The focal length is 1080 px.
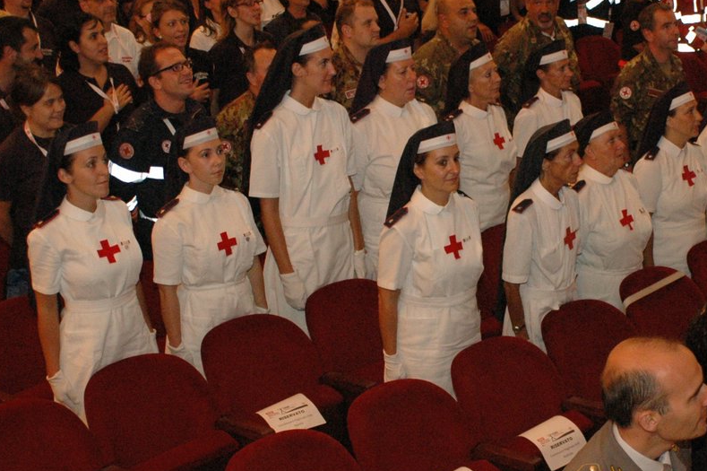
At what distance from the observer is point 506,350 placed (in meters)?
4.21

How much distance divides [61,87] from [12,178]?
813mm

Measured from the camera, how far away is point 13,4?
23.3 feet

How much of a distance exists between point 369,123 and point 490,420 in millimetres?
1924

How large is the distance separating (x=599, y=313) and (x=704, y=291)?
2.87 feet

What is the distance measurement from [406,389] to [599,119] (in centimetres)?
177

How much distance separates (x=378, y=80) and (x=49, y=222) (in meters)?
1.94

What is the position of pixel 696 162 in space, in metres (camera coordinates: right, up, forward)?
(1.75, 0.38, 5.38)

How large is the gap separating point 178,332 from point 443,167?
130 centimetres

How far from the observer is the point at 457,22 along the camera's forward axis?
647cm

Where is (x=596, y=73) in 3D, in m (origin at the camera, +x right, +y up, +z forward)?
(2.01, 1.34, 8.88)

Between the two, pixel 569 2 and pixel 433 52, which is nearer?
pixel 433 52

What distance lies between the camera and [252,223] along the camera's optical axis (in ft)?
15.3

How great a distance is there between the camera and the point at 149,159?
5285 mm

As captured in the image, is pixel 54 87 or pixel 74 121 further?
pixel 74 121

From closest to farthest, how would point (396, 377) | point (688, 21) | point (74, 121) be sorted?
point (396, 377)
point (74, 121)
point (688, 21)

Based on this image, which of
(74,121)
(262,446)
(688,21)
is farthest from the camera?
(688,21)

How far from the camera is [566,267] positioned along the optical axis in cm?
470

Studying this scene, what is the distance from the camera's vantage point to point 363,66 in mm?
5519

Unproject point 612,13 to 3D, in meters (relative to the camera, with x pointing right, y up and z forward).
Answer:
(2.44, 2.09, 10.12)

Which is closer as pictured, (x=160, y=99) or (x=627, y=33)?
(x=160, y=99)

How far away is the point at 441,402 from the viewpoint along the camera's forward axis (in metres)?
3.91

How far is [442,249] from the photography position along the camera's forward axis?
435cm
